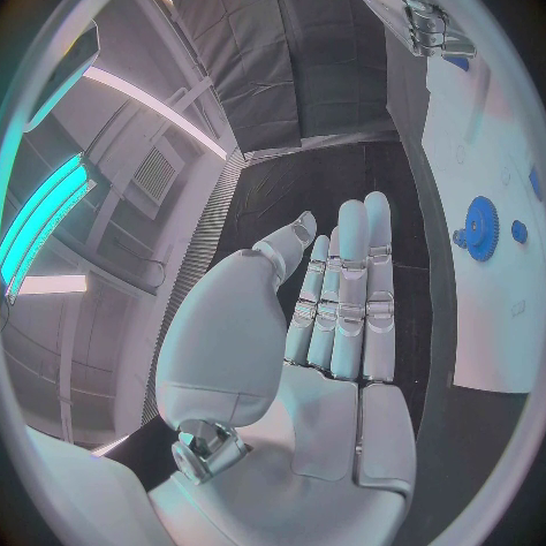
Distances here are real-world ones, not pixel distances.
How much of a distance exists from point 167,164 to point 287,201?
1.760 meters

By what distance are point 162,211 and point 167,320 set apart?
4.023 feet

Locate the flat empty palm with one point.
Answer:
(332, 342)

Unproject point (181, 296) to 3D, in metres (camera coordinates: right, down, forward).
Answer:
(-0.755, 0.155, 1.161)

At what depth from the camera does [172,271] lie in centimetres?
132.2

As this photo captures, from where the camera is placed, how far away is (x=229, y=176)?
1.544 m

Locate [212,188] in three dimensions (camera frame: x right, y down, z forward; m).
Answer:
(-0.699, -0.783, 1.636)

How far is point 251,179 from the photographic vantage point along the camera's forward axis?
4.315ft

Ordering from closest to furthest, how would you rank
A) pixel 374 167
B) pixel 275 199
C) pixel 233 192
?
pixel 374 167 → pixel 275 199 → pixel 233 192

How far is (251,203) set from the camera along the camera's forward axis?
117.9cm

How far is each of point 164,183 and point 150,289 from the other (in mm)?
1094

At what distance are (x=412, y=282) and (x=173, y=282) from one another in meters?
1.694

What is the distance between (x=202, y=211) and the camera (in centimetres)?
152.9

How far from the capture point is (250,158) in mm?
1495

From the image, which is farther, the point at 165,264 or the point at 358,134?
the point at 165,264

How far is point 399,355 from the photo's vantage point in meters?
0.495

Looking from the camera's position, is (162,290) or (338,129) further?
(162,290)

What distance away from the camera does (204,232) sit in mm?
1355
